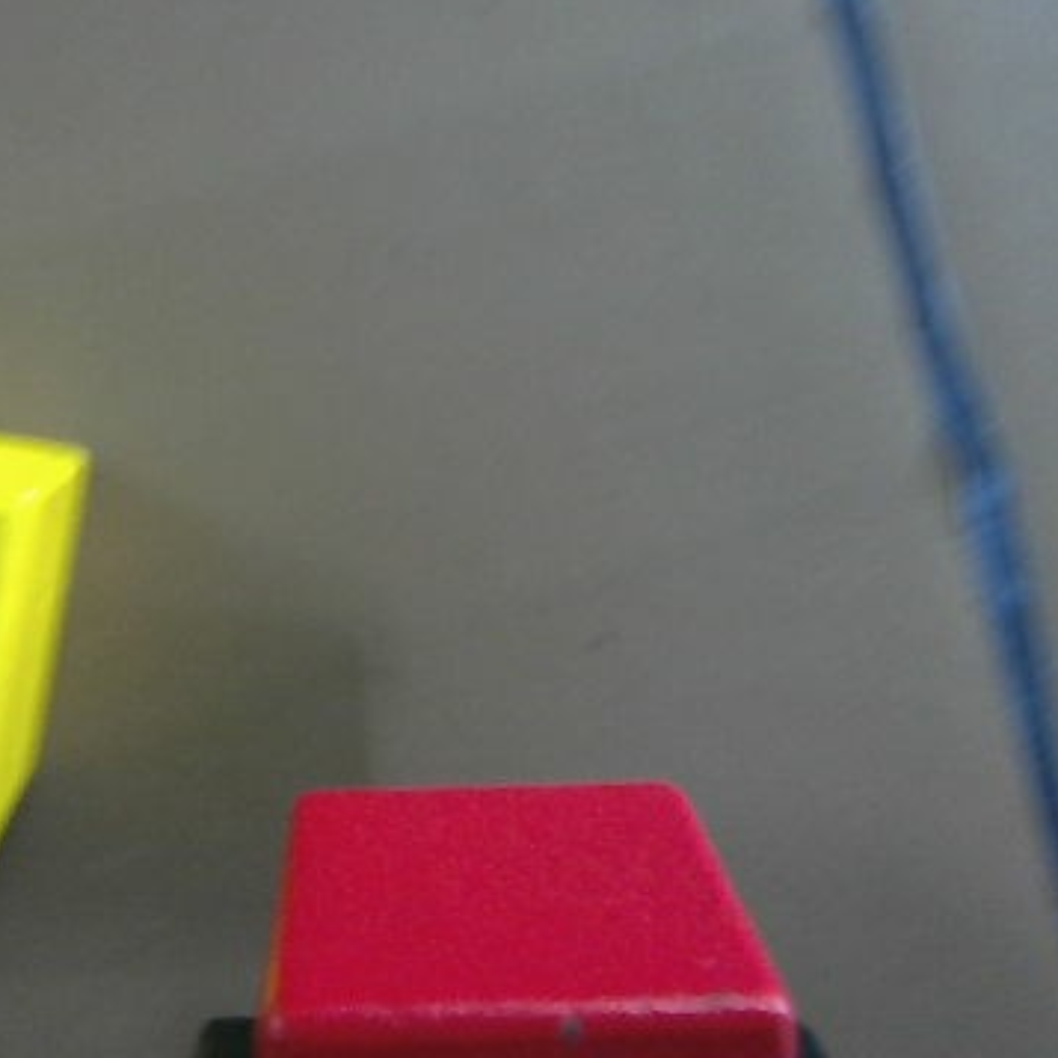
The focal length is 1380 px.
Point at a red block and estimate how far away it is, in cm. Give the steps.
Location: (502, 923)
Endpoints: (280, 921), (751, 921)
Size in the image = 751 − 280 = 471 px
Real size ≈ 5.0 cm
Depth = focal length × real size / size in the image = 1380 × 5.0 / 471 = 14.6 cm
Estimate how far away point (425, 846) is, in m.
0.162
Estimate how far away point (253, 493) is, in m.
0.213
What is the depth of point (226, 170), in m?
0.212
